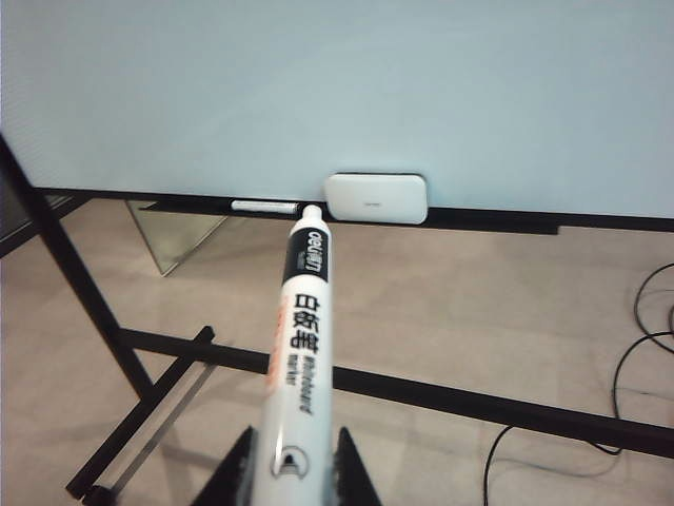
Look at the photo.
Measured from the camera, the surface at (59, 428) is 132.7 centimeters away.
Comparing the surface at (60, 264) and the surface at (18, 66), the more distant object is the surface at (60, 264).
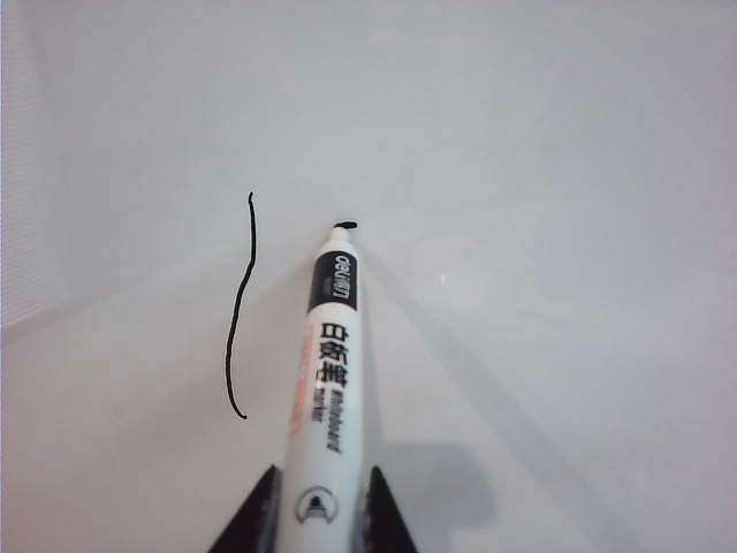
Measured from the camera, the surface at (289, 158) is 18.6 centimeters away.
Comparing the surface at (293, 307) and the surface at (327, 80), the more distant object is the surface at (293, 307).
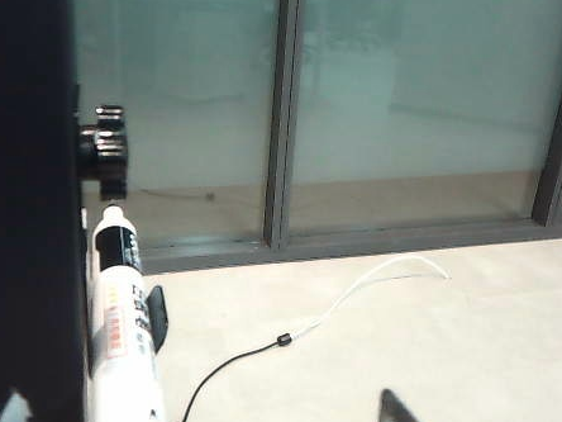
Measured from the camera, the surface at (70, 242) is 12.0 centimeters away.
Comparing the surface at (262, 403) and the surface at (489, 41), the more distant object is the surface at (489, 41).
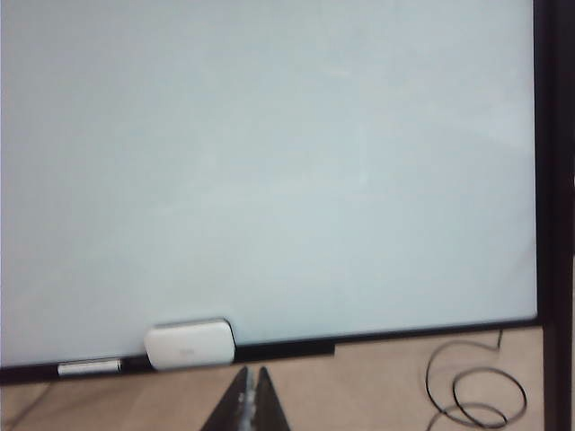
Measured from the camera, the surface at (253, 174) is 52.9 centimeters away.
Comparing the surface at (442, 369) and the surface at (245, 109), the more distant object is the surface at (442, 369).
